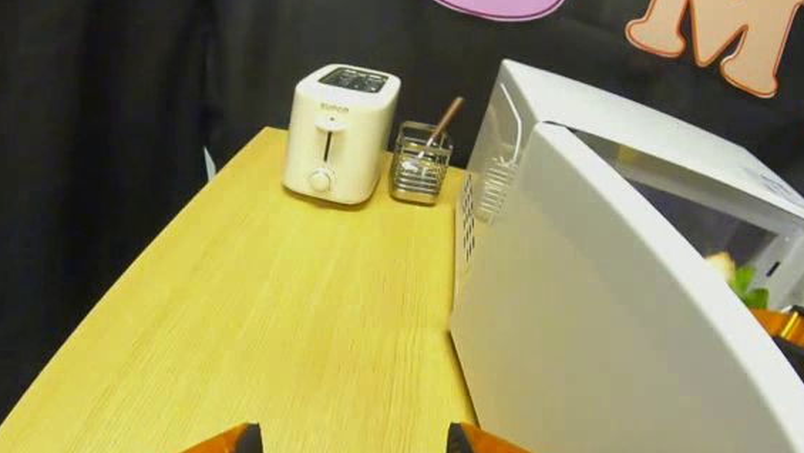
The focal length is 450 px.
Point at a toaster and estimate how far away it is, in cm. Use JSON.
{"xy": [339, 133], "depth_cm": 54.7}
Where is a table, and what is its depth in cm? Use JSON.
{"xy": [246, 325], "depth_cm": 40.0}
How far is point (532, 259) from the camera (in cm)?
30.0
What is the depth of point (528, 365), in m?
0.284
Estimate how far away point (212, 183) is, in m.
0.602
